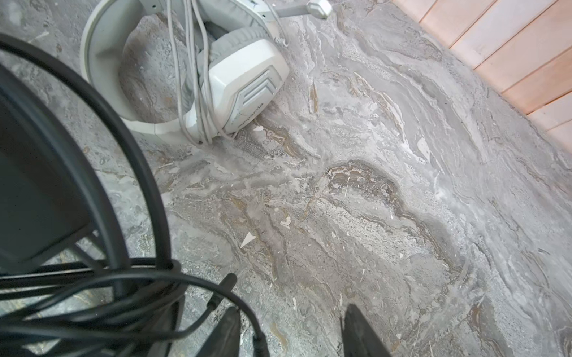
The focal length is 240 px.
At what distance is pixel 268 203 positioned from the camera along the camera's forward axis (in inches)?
11.39

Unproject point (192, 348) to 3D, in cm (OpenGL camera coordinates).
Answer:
(-8.9, -15.3, -23.3)

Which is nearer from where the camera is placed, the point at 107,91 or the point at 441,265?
the point at 107,91

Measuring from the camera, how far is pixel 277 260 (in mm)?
273

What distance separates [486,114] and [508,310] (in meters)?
0.30

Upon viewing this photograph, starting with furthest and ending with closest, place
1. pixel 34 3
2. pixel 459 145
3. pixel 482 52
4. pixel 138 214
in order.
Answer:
1. pixel 482 52
2. pixel 459 145
3. pixel 34 3
4. pixel 138 214

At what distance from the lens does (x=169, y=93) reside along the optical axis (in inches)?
11.92

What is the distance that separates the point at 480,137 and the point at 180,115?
462 mm

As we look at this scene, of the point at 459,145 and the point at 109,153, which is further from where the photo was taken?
the point at 459,145

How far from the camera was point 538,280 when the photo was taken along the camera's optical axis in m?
0.34

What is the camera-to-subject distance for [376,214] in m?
0.32

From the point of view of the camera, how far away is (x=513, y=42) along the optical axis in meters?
0.42

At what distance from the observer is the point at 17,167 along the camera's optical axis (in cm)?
7.8

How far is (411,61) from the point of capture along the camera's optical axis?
0.42 metres

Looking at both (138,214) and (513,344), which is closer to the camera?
(138,214)

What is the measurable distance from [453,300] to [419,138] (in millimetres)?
217

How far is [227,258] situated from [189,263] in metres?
0.04

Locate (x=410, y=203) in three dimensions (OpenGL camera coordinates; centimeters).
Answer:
(17.4, -3.3, -33.4)

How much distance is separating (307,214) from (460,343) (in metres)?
0.24

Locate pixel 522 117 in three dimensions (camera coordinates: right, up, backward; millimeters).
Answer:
(443, 108, -443)

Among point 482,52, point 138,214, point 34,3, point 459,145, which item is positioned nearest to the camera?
point 138,214

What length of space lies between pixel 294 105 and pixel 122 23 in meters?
0.21

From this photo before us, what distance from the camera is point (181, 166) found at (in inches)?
11.02
